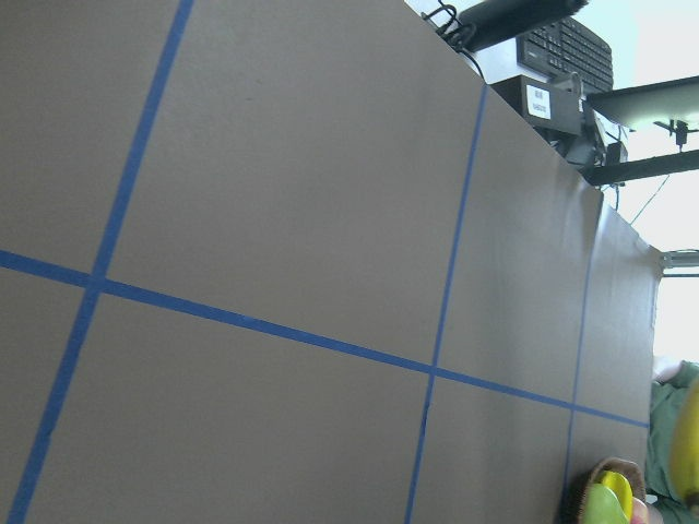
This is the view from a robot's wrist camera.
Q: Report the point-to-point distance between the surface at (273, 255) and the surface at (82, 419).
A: 19.5 centimetres
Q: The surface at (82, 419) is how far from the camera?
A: 34.7 centimetres
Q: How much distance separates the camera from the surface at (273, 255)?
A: 45.6 centimetres
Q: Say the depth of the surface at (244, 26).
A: 43.8 centimetres
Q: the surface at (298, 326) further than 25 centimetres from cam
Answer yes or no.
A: yes
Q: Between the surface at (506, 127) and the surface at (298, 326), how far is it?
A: 45.5 centimetres
